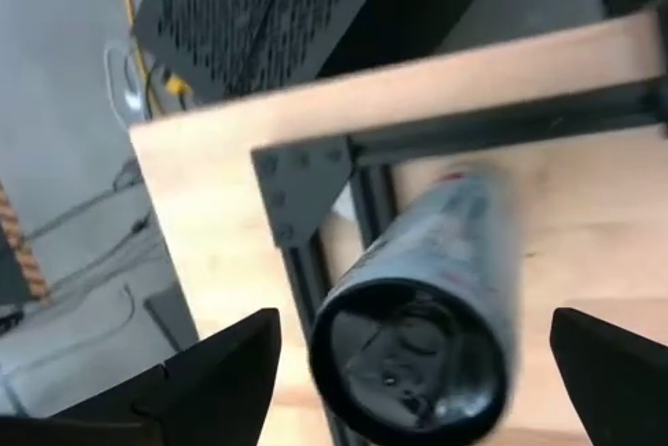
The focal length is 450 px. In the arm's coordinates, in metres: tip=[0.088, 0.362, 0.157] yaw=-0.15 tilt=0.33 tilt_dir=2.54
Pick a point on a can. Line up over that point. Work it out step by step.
Can: at (412, 360)
Spot straight below the gripper: (417, 327)
Gap right in the picture: about -0.001 m
Gap up in the picture: about -0.009 m
Picture right, in the arm's axes = (cos(yaw), sin(yaw)) = (cos(-0.15), sin(-0.15)) = (0.989, -0.149)
Picture up, in the arm's axes = (-sin(yaw), cos(yaw)) = (0.149, 0.989)
Move = gap right * picture right + gap up * picture up = -0.001 * (0.989, -0.149) + (-0.009) * (0.149, 0.989) = (-0.002, -0.009) m
Target = tip + move = (0.088, 0.362) + (-0.002, -0.009) = (0.086, 0.353) m
Distance to move = sqrt((-0.002)^2 + (-0.009)^2) = 0.009 m
Lined up to begin with (within 0.02 m)? 0.009 < 0.02, so yes
